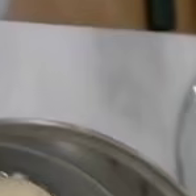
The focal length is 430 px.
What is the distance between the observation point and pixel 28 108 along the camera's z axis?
45.4 cm

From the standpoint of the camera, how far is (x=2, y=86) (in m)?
0.447

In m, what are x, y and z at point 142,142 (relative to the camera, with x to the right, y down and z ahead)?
(0.049, 0.053, 0.527)

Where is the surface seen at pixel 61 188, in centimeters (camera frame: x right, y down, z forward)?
(-2.6, 6.4, 30.7)

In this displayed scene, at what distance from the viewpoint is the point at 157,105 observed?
547 millimetres

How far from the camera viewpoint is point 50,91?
472 millimetres

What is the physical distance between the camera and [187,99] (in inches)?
22.29

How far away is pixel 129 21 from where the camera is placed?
1.498 metres

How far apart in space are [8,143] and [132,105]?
10.53 inches

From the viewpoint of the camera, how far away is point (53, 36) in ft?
1.611

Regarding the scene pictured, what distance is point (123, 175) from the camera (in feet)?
0.940

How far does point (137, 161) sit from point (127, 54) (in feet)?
0.962

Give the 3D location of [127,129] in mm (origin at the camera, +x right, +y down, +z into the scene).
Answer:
(31, 37, 521)

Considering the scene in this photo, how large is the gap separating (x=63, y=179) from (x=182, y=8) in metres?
1.393

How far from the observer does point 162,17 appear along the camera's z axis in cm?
152.8
